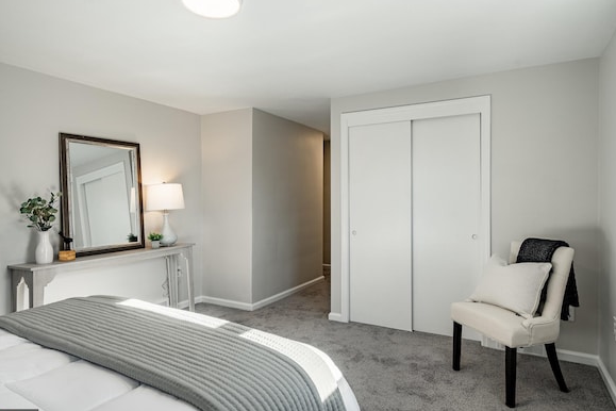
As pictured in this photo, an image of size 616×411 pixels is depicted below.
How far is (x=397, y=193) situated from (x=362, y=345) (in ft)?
4.73

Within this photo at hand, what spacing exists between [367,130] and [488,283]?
6.10ft

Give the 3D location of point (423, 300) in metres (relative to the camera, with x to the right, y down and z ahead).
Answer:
(1.10, 0.90, 3.67)

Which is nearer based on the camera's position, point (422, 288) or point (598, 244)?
point (598, 244)

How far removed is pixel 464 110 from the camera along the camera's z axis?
3415 millimetres

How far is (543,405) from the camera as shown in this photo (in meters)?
2.36

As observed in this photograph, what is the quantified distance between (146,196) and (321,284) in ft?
9.11

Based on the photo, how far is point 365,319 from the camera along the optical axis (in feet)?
12.9

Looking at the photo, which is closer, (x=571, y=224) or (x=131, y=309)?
(x=131, y=309)

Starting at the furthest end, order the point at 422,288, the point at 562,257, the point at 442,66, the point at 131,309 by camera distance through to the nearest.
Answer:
the point at 422,288, the point at 442,66, the point at 562,257, the point at 131,309

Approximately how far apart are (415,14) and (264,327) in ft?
9.76

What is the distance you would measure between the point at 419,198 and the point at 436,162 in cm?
37

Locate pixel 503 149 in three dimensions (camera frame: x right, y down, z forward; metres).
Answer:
(1.64, -0.47, 3.27)

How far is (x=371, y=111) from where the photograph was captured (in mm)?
3846

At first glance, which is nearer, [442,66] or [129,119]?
[442,66]

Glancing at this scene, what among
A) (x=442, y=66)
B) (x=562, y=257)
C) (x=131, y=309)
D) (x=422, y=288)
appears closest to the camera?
(x=131, y=309)

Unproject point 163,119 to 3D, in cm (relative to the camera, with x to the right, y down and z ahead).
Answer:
(-161, -95, 429)

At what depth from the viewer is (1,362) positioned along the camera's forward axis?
1.44 meters

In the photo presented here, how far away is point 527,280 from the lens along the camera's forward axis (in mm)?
2529

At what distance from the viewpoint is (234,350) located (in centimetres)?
146

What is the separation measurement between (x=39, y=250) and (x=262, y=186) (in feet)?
7.55

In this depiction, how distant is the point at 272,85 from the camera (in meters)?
3.58

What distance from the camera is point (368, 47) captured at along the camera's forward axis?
8.92ft
